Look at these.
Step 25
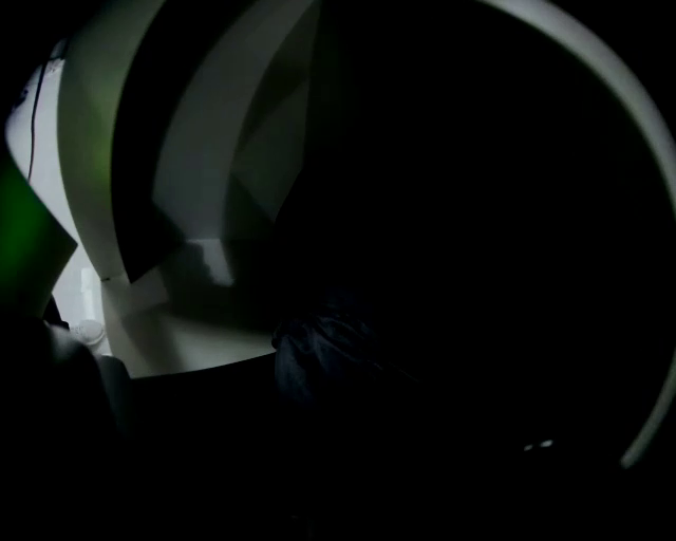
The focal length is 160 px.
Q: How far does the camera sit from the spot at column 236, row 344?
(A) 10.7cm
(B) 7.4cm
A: A
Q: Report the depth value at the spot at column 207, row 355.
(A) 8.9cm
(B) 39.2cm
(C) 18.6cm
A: A
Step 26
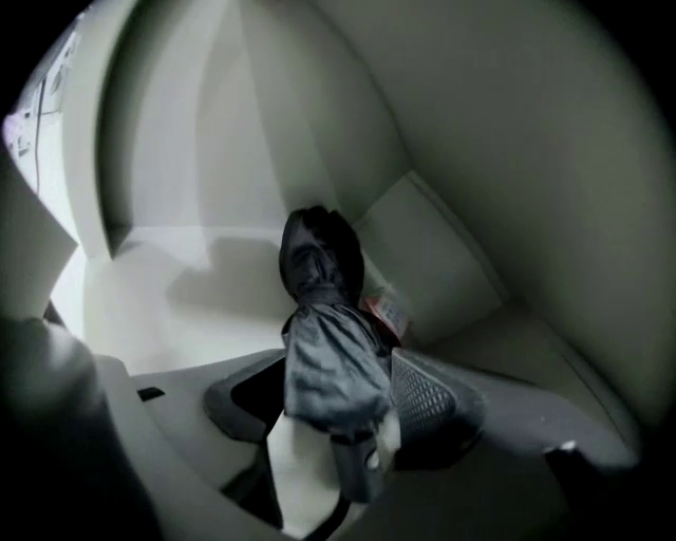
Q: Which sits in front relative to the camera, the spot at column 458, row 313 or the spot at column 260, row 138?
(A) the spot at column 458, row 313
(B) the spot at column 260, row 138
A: B
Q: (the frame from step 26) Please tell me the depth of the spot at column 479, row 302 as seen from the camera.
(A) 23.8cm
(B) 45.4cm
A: A
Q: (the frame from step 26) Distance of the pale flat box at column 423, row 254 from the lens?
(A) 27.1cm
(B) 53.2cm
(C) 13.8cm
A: A
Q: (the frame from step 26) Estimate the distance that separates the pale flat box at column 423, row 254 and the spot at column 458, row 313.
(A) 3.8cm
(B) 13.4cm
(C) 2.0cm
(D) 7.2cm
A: B
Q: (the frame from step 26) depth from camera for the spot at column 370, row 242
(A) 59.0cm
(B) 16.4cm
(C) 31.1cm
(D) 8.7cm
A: C
